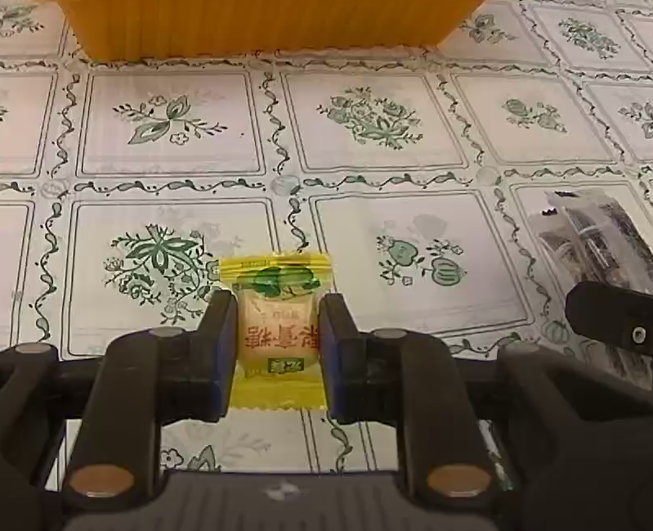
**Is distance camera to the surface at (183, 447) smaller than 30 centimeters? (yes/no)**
Yes.

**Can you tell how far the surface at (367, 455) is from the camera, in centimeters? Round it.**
20 centimeters from the camera.

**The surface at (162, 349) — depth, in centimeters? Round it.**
Maybe 10 centimeters.

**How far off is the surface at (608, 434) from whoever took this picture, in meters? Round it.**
About 0.07 meters.

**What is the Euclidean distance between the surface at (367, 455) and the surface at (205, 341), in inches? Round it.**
approx 5 inches

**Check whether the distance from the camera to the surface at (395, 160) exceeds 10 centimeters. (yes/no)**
Yes.

